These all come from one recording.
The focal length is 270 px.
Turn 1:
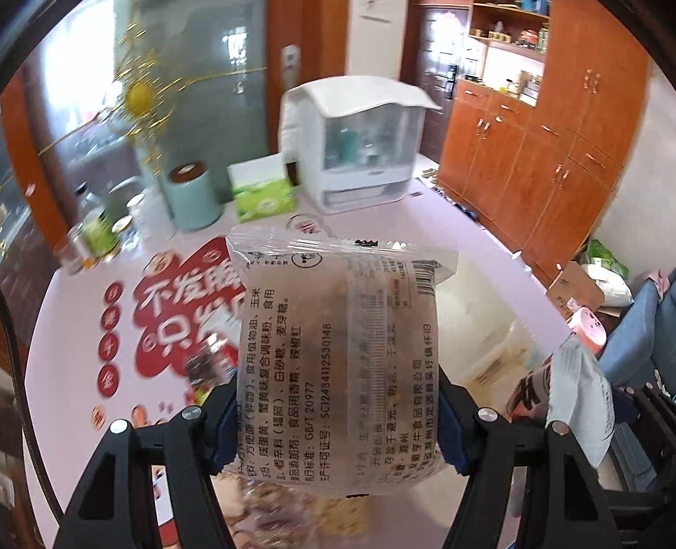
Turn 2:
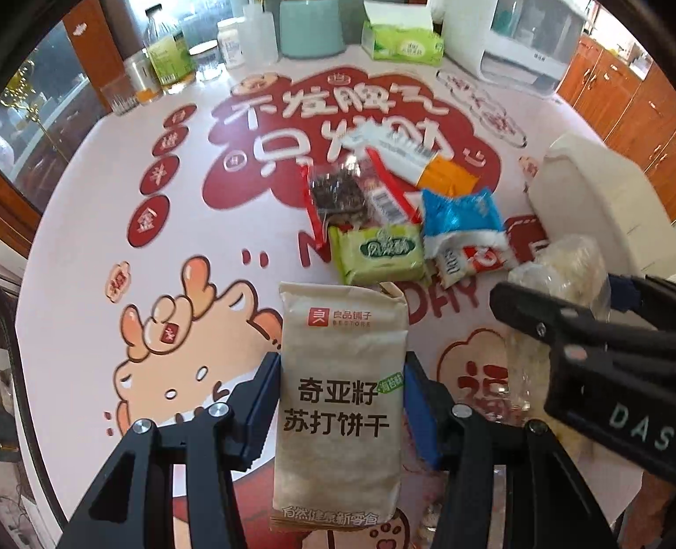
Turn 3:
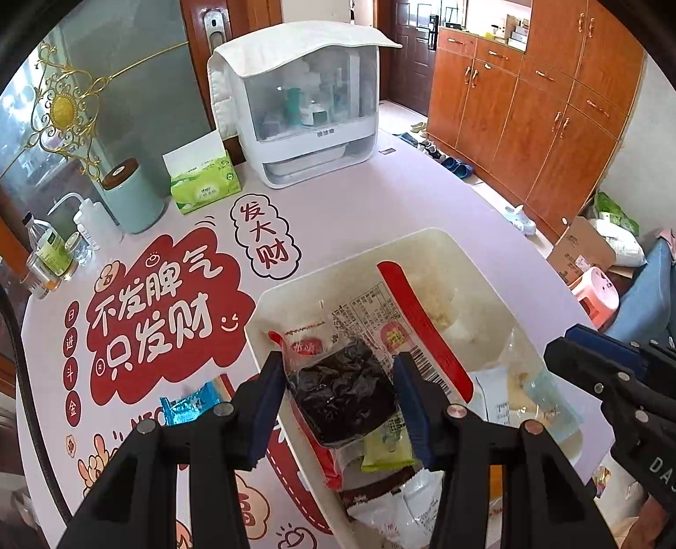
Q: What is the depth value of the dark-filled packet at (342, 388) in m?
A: 0.096 meters
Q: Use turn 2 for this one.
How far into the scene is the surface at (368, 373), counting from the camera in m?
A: 0.107 meters
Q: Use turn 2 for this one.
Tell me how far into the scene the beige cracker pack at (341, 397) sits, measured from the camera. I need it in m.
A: 0.103 meters
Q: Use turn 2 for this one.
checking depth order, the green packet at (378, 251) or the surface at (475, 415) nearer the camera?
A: The surface at (475, 415)
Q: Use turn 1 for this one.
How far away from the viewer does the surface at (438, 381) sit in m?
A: 0.088 meters
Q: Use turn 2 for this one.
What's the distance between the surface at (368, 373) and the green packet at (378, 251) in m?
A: 0.093 meters
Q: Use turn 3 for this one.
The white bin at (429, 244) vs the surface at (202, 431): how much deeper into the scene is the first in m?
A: 0.251 meters
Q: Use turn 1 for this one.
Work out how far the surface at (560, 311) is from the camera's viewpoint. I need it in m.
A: 1.235 meters
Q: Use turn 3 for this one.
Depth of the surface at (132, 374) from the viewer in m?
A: 0.283 meters
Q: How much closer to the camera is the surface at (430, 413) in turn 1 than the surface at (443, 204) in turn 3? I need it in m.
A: 0.373 meters
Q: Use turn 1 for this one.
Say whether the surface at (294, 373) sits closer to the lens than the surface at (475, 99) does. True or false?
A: True
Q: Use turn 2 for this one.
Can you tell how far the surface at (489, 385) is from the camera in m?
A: 0.157 meters
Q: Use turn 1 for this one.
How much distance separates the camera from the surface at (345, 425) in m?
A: 0.076 meters
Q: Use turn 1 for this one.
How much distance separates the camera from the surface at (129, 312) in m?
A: 0.388 meters
